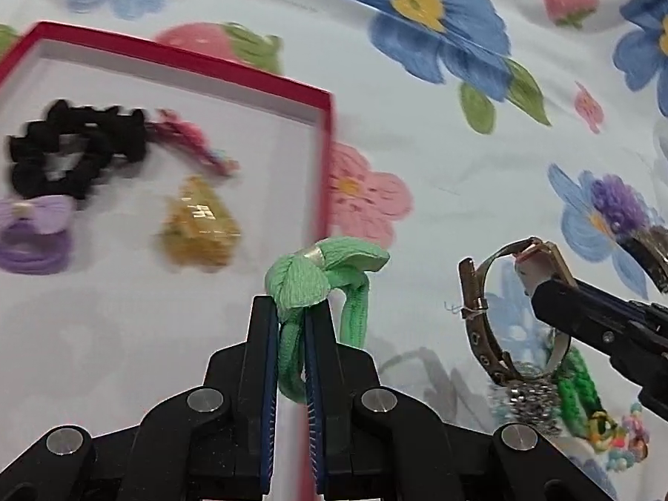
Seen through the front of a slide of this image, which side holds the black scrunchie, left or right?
Left.
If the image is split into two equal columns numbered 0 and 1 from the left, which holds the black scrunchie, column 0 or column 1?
Column 0.
